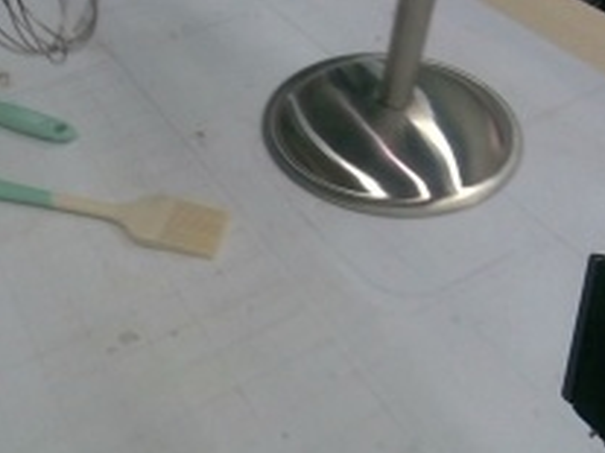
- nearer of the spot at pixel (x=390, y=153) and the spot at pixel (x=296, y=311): The spot at pixel (x=296, y=311).
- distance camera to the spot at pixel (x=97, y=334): 280mm.
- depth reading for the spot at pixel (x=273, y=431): 256mm.
